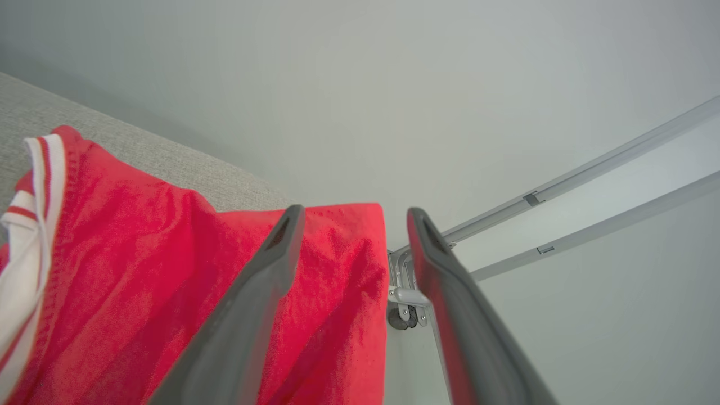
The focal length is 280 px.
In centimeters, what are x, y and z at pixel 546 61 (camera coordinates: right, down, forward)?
(29.5, -21.5, 42.1)

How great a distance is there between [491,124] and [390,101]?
203mm

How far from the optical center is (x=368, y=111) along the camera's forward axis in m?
0.465

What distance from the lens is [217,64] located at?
1.244 ft

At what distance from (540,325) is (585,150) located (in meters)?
0.403

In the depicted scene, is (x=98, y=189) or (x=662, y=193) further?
(x=662, y=193)

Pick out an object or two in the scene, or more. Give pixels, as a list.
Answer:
- red garment (169, 270)

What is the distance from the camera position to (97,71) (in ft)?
1.203

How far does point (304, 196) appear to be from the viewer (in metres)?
0.625

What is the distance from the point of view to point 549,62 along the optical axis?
421 mm

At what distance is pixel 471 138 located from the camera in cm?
53.2

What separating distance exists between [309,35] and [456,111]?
0.893 ft

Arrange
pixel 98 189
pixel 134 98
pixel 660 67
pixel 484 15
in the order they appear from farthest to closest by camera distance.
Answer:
pixel 660 67 > pixel 134 98 > pixel 484 15 > pixel 98 189

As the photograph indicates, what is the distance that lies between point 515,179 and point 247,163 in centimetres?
60.2

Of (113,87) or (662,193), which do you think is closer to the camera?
(113,87)

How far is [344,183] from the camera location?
23.78 inches

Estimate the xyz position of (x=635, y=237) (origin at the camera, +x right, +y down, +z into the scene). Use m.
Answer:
(0.580, 0.081, 0.551)

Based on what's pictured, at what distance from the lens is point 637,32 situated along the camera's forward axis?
389mm
